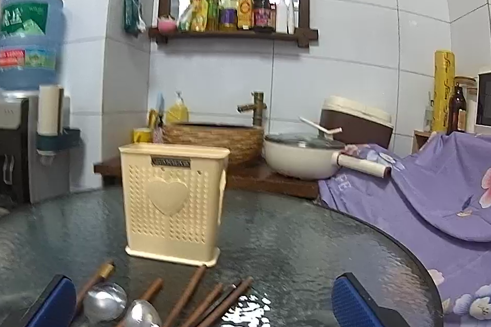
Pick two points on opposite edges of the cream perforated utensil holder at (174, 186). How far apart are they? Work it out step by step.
True span ≈ 13.6 cm
Opposite edges: (123, 199), (221, 207)
Apparent span = √((221 - 123)² + (207 - 199)²) = 98 px
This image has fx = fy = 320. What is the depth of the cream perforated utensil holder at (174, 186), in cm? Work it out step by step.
Distance = focal length · true span / apparent span = 320 · 13.6 / 98 = 44.4 cm
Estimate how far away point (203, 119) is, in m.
1.47
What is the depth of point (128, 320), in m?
0.28
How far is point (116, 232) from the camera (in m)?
0.54
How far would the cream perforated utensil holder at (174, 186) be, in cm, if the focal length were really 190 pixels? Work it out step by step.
Distance = focal length · true span / apparent span = 190 · 13.6 / 98 = 26.4 cm
